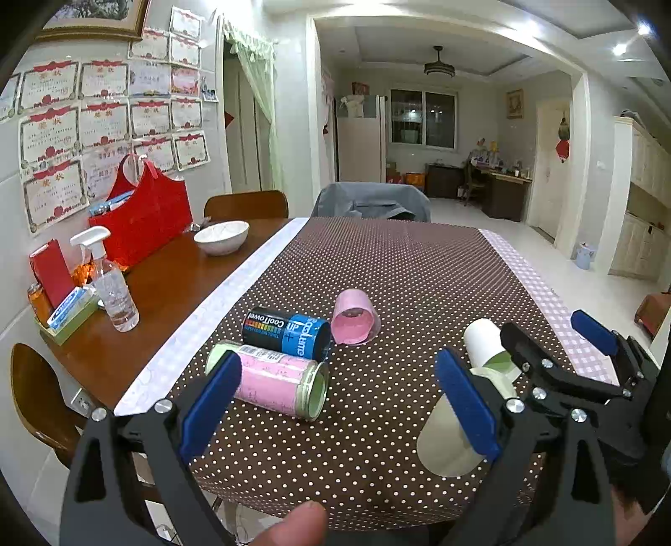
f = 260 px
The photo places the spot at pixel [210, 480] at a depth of 0.183 m.
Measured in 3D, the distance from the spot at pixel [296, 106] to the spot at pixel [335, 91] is 1.739 m.
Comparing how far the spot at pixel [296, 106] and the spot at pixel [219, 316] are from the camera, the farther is the spot at pixel [296, 106].
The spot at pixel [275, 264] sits 0.602 m from the camera.
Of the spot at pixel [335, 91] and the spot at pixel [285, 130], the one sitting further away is the spot at pixel [335, 91].
